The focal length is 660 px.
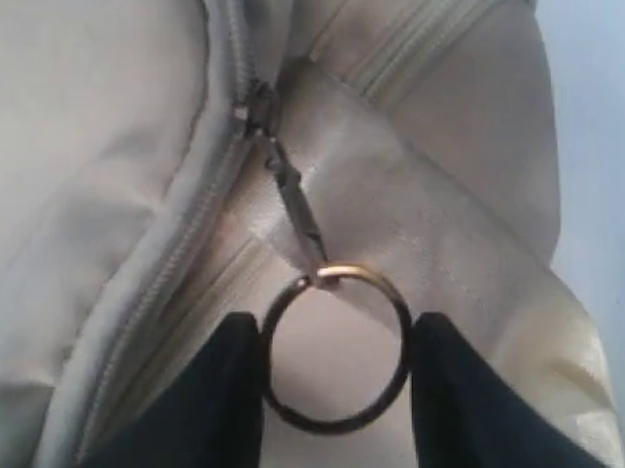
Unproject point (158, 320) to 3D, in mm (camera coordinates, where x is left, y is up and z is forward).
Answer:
(32, -18, 143)

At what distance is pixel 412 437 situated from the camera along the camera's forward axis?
0.079 m

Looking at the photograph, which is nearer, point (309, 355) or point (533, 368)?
point (309, 355)

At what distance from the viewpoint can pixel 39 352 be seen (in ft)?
0.443

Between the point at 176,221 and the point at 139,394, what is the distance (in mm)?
38

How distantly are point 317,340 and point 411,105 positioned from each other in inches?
2.74

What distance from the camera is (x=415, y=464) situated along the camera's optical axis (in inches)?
2.90

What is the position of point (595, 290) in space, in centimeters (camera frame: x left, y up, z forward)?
(-10.0, -2.0, 23.6)

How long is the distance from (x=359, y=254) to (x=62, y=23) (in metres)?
0.081

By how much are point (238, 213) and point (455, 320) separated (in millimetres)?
61

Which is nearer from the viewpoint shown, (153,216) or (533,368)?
(153,216)

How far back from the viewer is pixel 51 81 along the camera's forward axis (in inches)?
5.45

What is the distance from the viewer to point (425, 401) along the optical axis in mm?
94

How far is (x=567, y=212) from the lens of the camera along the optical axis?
9.72 inches

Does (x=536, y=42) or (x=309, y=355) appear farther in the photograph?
(x=536, y=42)

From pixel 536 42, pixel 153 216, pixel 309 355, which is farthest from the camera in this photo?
pixel 536 42

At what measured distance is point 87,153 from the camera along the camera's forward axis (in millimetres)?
137

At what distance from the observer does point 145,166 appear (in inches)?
5.36

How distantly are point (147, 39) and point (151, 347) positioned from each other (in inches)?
2.53

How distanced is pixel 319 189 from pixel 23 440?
7.7cm

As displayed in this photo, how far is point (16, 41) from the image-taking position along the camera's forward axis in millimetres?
139

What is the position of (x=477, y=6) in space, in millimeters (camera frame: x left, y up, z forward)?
(-40, 55, 158)

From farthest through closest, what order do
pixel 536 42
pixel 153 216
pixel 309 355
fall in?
pixel 536 42
pixel 153 216
pixel 309 355
